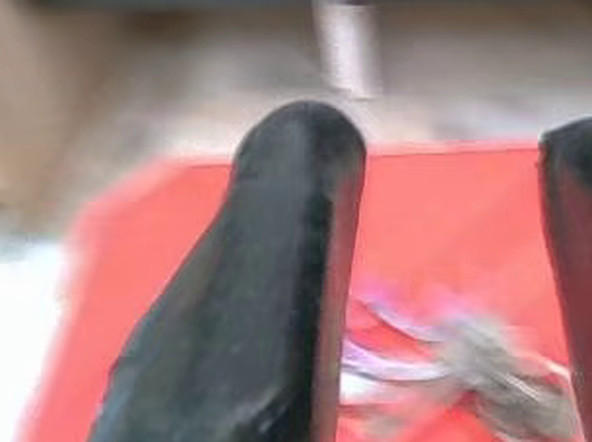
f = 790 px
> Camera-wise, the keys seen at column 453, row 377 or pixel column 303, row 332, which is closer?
pixel column 303, row 332
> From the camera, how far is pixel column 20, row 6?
about 96.5 cm
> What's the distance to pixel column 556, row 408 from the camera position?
about 26.9 cm
